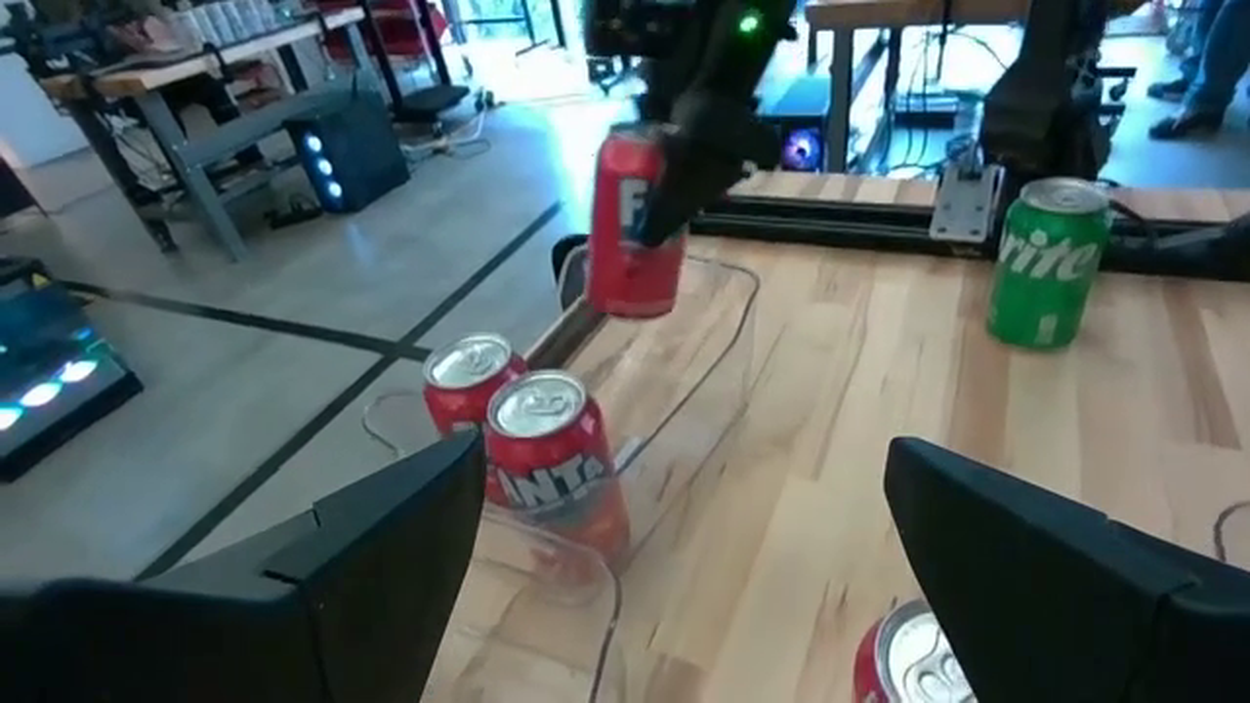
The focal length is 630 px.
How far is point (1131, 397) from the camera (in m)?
0.452
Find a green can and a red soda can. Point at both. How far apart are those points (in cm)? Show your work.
Green can: pixel (1057, 227), depth ≈ 43.9 cm
Red soda can: pixel (635, 272), depth ≈ 40.8 cm
Offset across the image ≈ 29.8 cm
Depth offset = 43.9 − 40.8 = 3.1 cm
Straight-line distance = √(offset across the image² + depth offset²) = √(29.8² + 3.1²) = 30.0 cm
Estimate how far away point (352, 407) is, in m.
1.995
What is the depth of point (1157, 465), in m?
0.402
